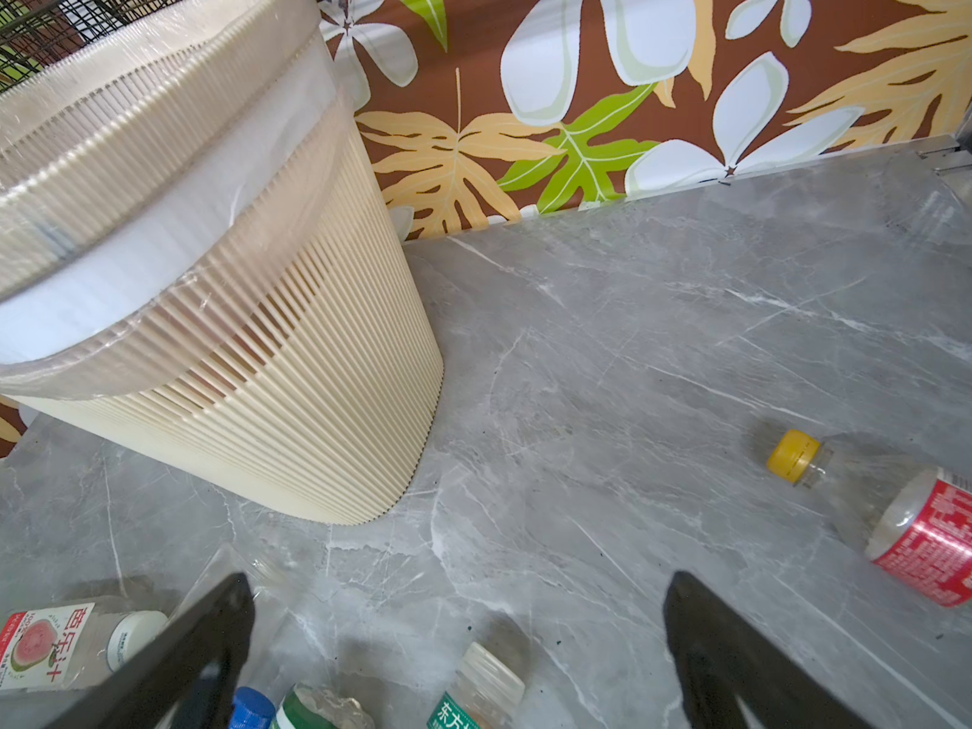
Camera view: the yellow cap seen at (797, 449) left or right of the gripper?
right
how much further does the gripper need to advance to be level with the yellow cap seen at (797, 449)
Answer in centimeters.
14.4
